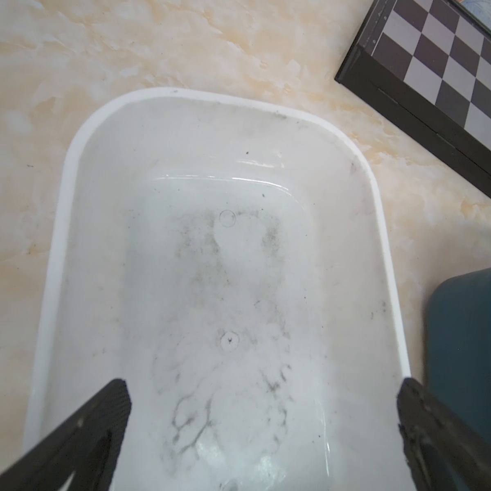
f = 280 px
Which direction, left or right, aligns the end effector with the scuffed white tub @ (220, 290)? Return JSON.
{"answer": "left"}
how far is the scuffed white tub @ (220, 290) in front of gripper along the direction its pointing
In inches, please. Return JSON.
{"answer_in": 3.5}
